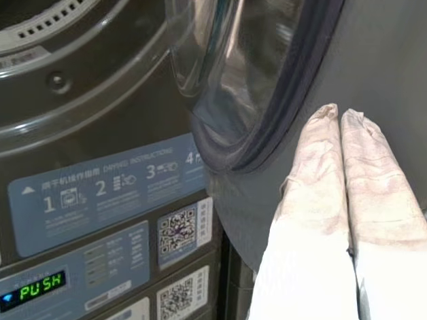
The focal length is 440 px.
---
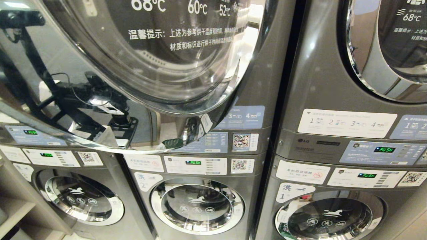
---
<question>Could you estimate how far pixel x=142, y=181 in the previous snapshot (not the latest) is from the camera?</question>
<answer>0.608 m</answer>
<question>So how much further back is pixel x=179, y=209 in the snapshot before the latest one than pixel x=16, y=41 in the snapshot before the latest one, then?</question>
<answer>0.190 m</answer>
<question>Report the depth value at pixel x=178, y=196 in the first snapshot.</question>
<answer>0.666 m</answer>
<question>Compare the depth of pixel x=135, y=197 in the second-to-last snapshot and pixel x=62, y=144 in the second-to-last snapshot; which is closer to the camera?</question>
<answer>Pixel x=62, y=144 in the second-to-last snapshot</answer>
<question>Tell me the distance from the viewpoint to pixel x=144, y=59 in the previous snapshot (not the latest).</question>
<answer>0.554 m</answer>
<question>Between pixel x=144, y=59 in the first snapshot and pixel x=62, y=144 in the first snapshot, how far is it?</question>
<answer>0.135 m</answer>
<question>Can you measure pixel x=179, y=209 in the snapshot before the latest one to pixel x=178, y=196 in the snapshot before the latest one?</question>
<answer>0.024 m</answer>
